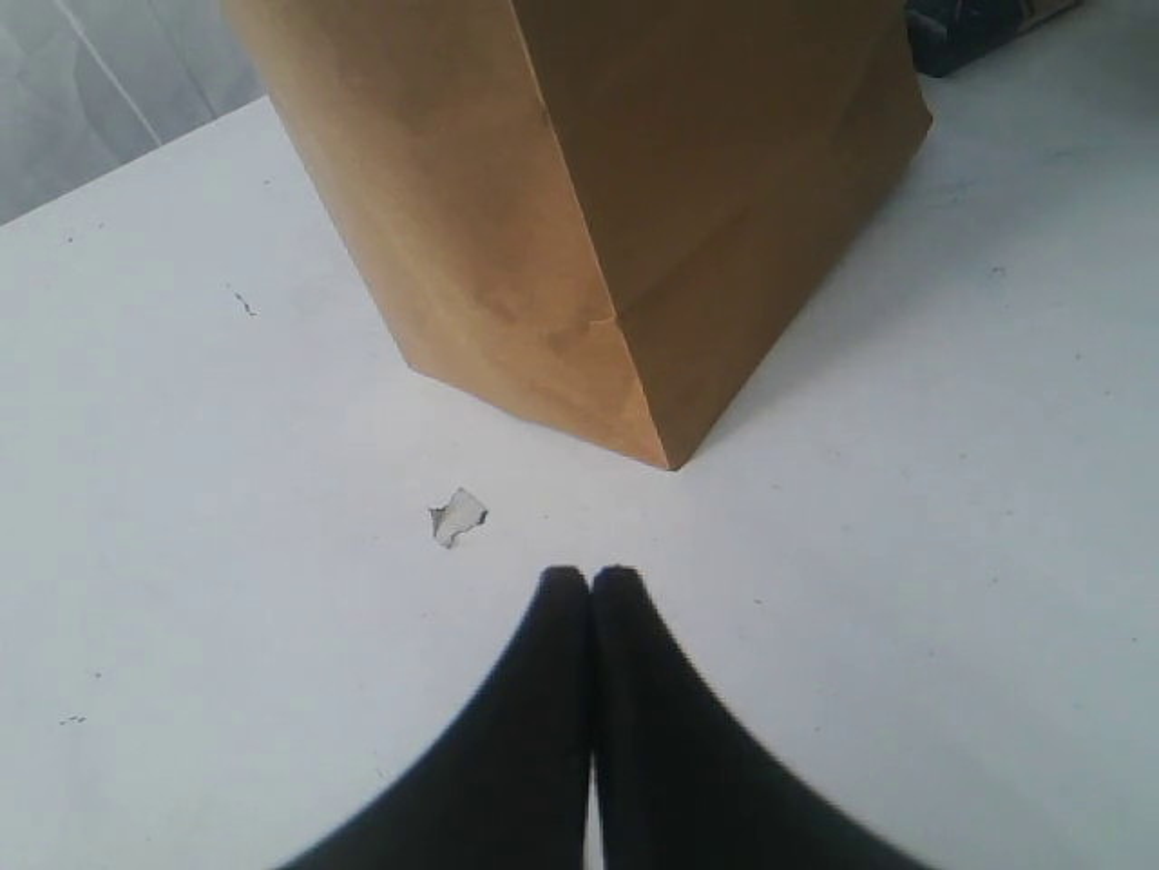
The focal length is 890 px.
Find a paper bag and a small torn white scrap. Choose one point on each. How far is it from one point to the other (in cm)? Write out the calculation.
Paper bag: pixel (589, 198), depth ≈ 23.7 cm
Small torn white scrap: pixel (464, 512), depth ≈ 31.7 cm
Offset across the image ≈ 10.4 cm
Depth offset = 31.7 - 23.7 = 8.0 cm
Distance = sqrt(offset across the image^2 + depth offset^2) = sqrt(10.4^2 + 8.0^2) = 13.1 cm
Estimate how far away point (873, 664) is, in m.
0.241
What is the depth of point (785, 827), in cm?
6.3
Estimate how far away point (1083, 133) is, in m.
0.385
